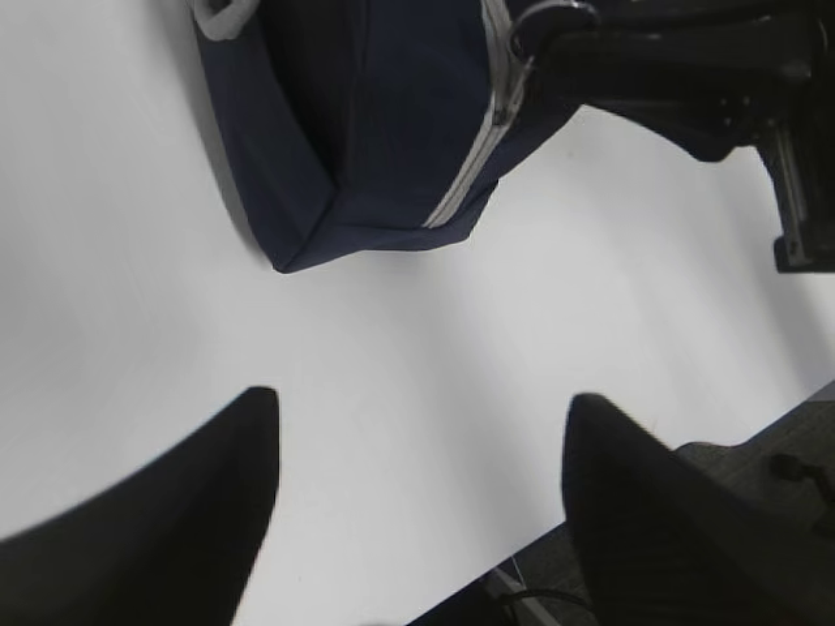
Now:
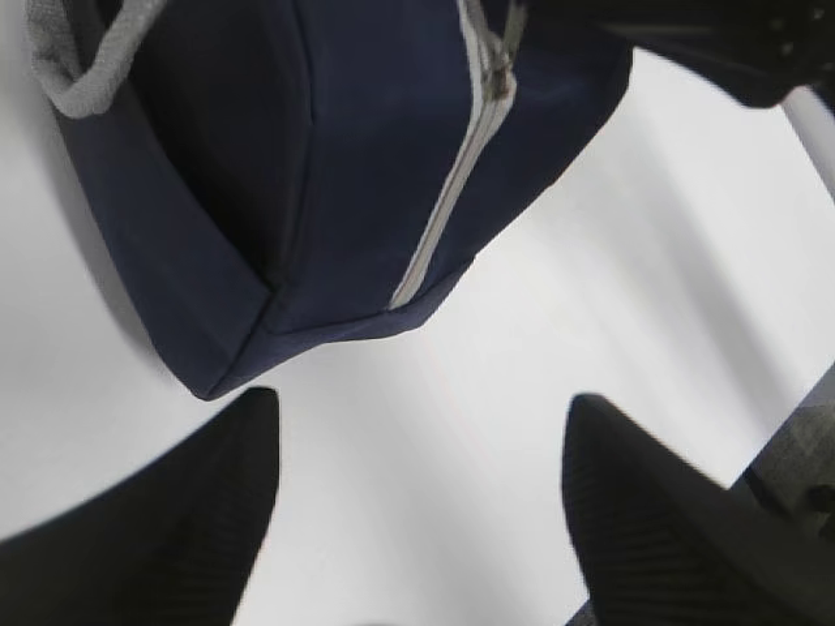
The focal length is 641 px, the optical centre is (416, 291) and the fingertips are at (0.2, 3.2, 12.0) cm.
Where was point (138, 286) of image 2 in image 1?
[247, 174]
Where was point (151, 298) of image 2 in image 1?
[255, 183]
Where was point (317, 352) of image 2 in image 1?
[375, 254]
